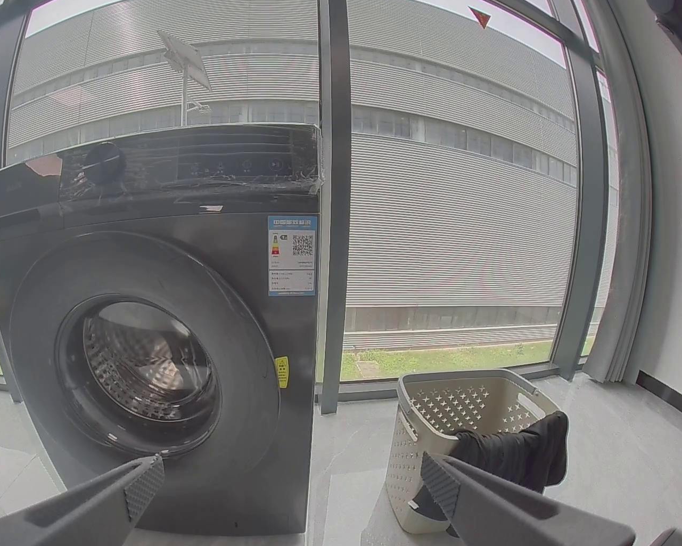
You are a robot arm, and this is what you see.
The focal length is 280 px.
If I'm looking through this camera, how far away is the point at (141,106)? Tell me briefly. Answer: Somewhere near 0.799 m.
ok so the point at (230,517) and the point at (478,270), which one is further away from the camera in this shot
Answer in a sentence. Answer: The point at (478,270) is the farther one.
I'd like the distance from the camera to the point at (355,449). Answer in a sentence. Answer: Its depth is about 0.810 m.
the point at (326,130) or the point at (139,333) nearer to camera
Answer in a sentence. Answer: The point at (139,333) is nearer the lens.
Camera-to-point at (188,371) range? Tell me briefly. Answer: About 0.414 m.
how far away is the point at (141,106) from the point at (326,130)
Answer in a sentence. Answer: I get 0.692 m.
